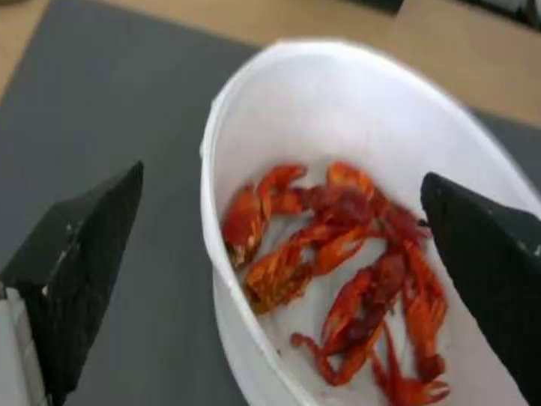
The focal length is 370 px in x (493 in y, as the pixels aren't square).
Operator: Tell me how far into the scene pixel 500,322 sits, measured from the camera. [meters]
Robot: About 0.095 m from the camera.
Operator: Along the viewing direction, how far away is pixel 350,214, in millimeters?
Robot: Roughly 276 mm.
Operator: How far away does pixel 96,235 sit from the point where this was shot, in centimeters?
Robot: Somewhere near 9.3 cm.
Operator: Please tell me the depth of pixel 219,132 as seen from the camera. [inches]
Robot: The depth is 8.3 in.
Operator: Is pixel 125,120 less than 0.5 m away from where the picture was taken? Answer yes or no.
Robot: Yes
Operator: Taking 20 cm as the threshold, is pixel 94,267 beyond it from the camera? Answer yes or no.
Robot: No
